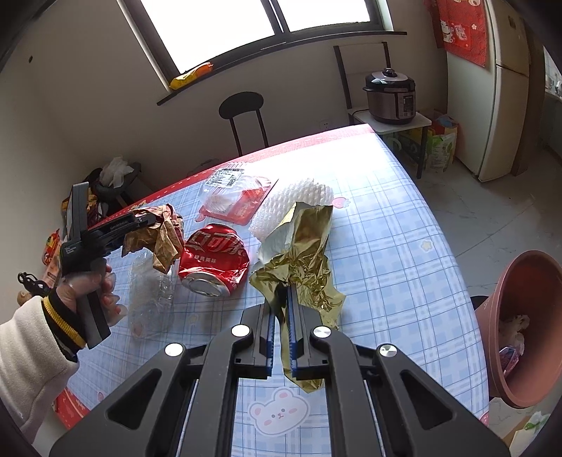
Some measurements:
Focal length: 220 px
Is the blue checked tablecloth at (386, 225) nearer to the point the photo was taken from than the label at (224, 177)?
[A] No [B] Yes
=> [B] Yes
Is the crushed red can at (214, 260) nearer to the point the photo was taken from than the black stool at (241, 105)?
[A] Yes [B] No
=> [A] Yes
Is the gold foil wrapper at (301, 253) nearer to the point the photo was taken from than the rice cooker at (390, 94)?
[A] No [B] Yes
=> [B] Yes
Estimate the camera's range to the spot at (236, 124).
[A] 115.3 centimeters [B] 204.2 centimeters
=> [A] 115.3 centimeters
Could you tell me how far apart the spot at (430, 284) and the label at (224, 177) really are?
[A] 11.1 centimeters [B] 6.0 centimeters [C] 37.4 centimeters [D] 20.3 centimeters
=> [C] 37.4 centimeters
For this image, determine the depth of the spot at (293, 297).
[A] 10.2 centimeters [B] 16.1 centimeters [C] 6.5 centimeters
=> [A] 10.2 centimeters
